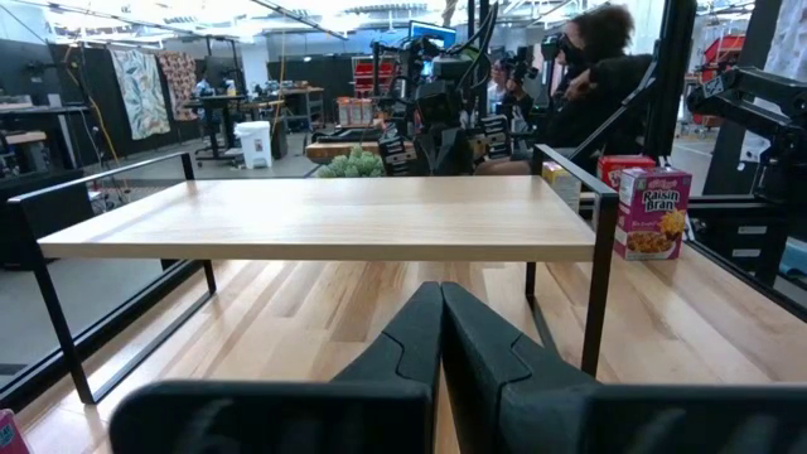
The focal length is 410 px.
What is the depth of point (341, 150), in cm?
176.0
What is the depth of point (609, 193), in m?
0.244
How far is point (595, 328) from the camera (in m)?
0.277
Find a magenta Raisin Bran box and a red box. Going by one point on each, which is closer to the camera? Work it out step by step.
Magenta Raisin Bran box: pixel (653, 188), depth ≈ 54.3 cm
Red box: pixel (612, 164), depth ≈ 62.9 cm
Comparison: 54.3 < 62.9
Closer: magenta Raisin Bran box
